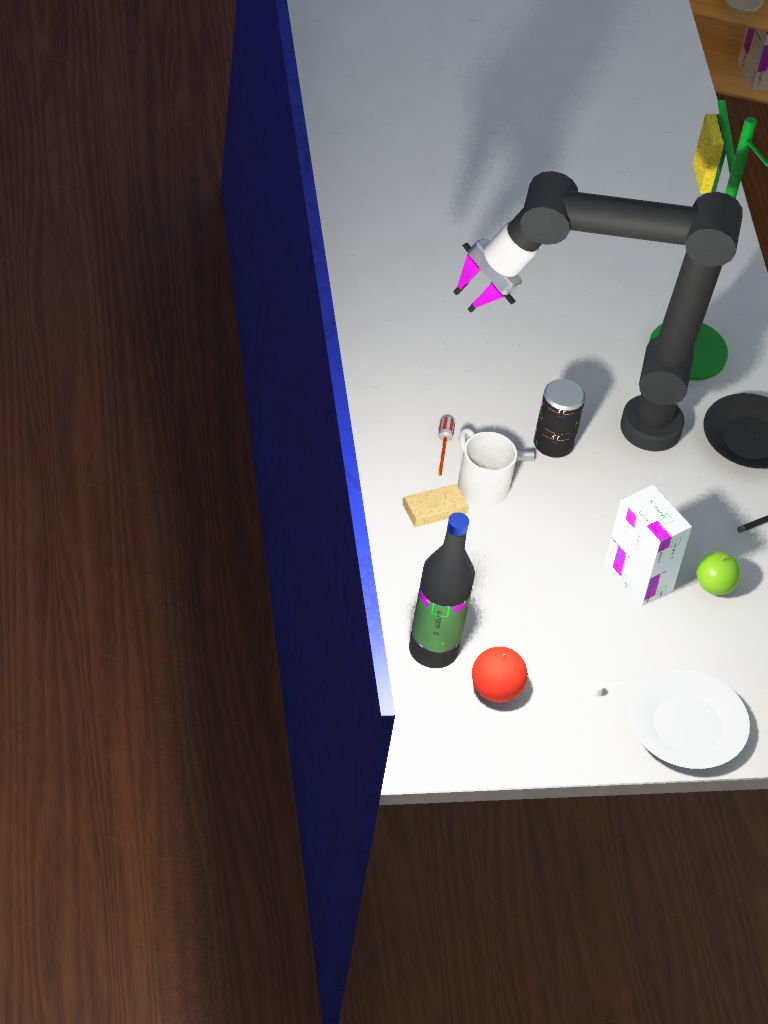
How far is the sponge at column 709, row 154 from me, looking through this camera? Spell it out.
four hundred forty-six centimetres
Is the separation between the box at column 435, row 505 and the camera under 350 centimetres?
no
Give me the range from the camera to the screwdriver at column 445, row 436. Spell it out.
four hundred fifty-one centimetres
Along the viewing direction, how far away is the point at column 645, row 808? Spell it out.
four hundred ninety-four centimetres
